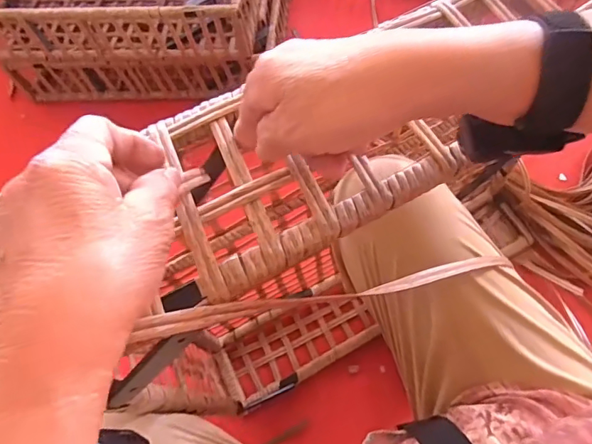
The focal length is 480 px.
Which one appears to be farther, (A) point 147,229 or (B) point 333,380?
(B) point 333,380

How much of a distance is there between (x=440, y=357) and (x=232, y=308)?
0.246 m

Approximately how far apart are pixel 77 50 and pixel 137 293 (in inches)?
38.95

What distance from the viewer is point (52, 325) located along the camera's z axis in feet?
0.638

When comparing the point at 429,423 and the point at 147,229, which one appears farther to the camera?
the point at 429,423

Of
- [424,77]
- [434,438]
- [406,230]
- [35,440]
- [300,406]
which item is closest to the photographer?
[35,440]

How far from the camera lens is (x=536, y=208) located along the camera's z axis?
89.9 cm

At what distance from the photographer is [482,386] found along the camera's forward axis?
1.409ft

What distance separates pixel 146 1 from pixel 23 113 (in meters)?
0.409

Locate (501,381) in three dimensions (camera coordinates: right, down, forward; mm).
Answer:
(184, 140, 425)

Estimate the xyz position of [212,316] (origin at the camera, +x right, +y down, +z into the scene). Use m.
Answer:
(-0.047, 0.053, 0.290)

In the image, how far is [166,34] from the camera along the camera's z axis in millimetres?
974

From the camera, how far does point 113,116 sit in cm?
121.2

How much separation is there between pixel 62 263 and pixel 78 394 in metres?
0.049

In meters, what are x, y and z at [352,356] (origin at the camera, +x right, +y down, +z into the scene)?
(0.105, 0.239, 0.880)

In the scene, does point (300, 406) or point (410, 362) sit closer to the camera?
point (410, 362)

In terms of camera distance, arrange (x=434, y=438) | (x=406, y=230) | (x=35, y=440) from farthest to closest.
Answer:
1. (x=406, y=230)
2. (x=434, y=438)
3. (x=35, y=440)

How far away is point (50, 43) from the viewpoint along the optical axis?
40.07 inches

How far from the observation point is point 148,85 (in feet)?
3.793

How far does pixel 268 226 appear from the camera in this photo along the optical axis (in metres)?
0.296

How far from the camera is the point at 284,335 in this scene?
90.9cm

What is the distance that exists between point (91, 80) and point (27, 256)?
41.94 inches

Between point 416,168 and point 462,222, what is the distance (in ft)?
0.585
